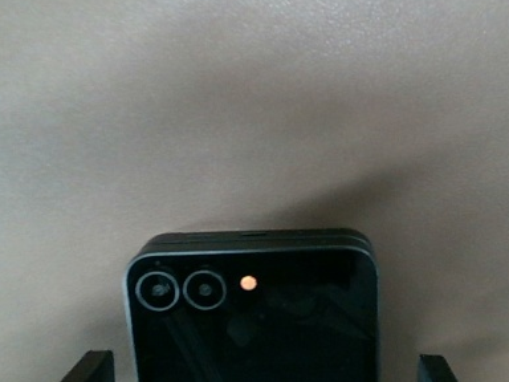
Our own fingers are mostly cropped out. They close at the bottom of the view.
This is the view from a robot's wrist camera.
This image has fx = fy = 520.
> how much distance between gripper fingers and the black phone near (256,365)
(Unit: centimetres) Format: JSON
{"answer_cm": 1.8}
